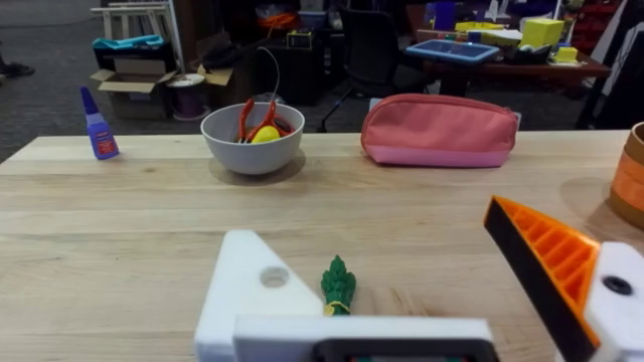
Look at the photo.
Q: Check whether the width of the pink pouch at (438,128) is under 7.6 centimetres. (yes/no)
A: No
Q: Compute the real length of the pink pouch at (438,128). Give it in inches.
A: Approx. 9 inches
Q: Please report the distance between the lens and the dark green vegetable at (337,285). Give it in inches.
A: Approx. 14 inches
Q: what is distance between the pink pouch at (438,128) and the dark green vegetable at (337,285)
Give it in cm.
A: Approx. 32 centimetres
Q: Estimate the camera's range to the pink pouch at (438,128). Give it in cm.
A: Approx. 56 centimetres
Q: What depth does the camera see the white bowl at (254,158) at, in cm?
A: Approx. 51 centimetres
